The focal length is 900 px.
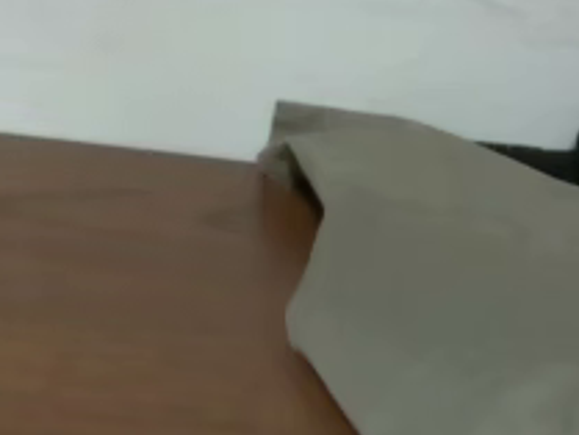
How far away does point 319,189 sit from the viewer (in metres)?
0.508

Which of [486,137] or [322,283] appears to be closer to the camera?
[322,283]

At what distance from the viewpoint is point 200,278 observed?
470 mm

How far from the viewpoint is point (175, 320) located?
432 mm

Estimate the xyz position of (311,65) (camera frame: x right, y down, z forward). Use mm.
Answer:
(13, -95, 579)

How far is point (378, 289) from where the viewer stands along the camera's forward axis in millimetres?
430

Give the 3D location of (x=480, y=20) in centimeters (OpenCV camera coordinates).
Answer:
(11.6, -12.0, 57.0)

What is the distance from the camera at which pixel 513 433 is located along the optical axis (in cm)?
35.2

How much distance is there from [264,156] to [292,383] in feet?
0.693

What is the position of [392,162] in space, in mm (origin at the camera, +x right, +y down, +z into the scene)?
(59, -32, 534)

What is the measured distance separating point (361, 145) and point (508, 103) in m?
0.114

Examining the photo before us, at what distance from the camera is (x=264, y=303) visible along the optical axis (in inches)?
18.08

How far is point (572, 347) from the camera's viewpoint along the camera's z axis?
1.309 feet

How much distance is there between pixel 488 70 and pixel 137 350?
0.306 metres

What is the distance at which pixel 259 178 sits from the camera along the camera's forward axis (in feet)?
1.943

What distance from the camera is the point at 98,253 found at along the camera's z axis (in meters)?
0.477

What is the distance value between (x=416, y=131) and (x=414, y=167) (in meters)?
0.040

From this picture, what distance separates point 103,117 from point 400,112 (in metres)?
0.194

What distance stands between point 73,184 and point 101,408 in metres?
0.214
